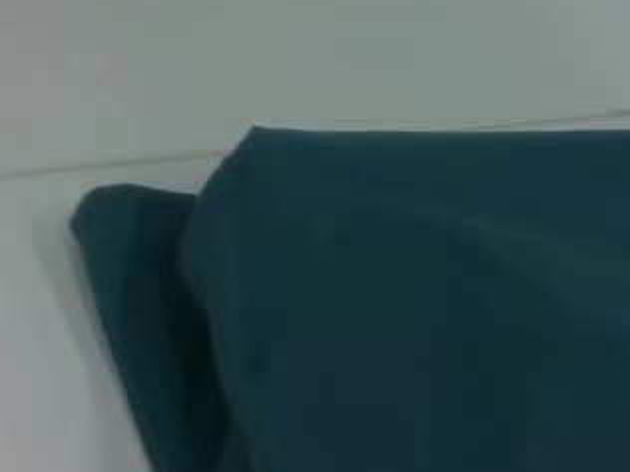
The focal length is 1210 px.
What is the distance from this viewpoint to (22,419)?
26.8 centimetres

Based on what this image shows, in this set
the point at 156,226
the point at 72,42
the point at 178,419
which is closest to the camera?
the point at 178,419

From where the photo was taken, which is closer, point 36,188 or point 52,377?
point 52,377

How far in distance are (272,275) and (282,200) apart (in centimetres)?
3.2

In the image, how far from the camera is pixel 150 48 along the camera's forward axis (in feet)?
1.286

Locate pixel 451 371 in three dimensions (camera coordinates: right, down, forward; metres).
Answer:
(0.033, 0.032, 0.292)

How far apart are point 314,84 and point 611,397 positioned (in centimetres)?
15.0

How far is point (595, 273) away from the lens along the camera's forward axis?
1.101 ft

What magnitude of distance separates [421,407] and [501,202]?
95 mm

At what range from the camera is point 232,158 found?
34.6cm

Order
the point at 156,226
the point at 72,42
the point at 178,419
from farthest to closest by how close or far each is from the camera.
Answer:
the point at 72,42
the point at 156,226
the point at 178,419

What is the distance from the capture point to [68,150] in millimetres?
344

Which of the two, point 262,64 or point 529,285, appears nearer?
point 529,285

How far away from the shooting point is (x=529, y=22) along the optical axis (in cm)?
45.6

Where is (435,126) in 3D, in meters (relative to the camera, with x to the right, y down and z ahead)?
(0.038, -0.035, 0.388)

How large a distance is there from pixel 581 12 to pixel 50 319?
265 mm

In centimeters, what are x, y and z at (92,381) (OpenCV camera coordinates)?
(-5.1, 3.4, 28.0)

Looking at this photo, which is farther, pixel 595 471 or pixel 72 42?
pixel 72 42

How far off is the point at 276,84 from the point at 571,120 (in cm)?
10.0

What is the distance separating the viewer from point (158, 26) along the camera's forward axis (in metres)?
0.404

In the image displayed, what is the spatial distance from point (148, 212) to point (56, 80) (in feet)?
0.230

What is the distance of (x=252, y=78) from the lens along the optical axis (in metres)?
0.390

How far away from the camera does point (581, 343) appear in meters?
0.308
